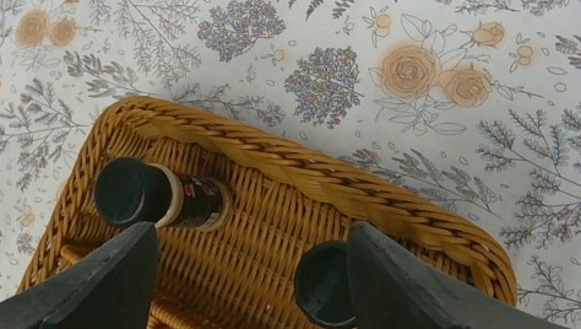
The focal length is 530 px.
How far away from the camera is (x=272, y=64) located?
41.2cm

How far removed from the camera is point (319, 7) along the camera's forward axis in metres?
0.41

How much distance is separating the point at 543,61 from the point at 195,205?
0.800ft

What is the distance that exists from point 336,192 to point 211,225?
0.10 metres

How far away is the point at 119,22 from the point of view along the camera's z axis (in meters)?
0.47

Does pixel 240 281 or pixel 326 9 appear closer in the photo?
pixel 240 281

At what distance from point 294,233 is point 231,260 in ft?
0.17

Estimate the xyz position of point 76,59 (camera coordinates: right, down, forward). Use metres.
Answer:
(-0.197, -0.096, 0.473)

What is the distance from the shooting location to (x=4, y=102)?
0.49 meters

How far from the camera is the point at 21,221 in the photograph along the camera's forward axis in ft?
1.49

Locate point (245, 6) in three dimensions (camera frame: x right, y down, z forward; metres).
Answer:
(-0.037, -0.128, 0.430)

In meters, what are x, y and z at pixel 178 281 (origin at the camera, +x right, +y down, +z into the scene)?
(-0.084, 0.087, 0.390)

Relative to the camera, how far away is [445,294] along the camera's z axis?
9.2 cm

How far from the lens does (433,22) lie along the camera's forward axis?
382 millimetres

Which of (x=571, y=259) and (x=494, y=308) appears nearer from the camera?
(x=494, y=308)

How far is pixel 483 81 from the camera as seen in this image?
14.28 inches

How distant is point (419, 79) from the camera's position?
0.38 meters

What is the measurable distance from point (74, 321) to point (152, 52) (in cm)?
39.5

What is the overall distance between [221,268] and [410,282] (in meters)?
0.30

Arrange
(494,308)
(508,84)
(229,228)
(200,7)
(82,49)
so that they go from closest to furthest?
(494,308), (508,84), (229,228), (200,7), (82,49)

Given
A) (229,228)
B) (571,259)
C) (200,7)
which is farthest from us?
(200,7)

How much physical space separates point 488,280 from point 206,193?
7.01 inches

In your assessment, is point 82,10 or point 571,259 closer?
point 571,259
